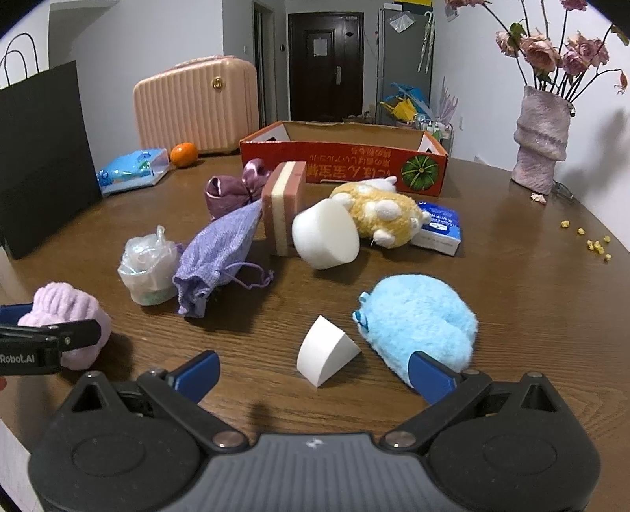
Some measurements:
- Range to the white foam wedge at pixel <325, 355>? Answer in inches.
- 6.7 inches.
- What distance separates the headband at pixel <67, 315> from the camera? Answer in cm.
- 15.7 centimeters.
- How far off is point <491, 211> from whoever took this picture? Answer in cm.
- 39.5 centimeters.
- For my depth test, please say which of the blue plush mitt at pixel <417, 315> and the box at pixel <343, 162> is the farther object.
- The box.
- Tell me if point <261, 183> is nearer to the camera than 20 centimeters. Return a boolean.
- False
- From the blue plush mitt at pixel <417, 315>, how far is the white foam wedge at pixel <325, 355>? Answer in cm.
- 6.5 centimeters.
